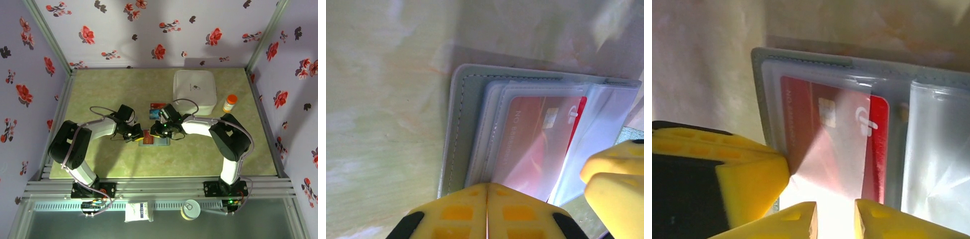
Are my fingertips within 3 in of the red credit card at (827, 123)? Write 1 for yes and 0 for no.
1
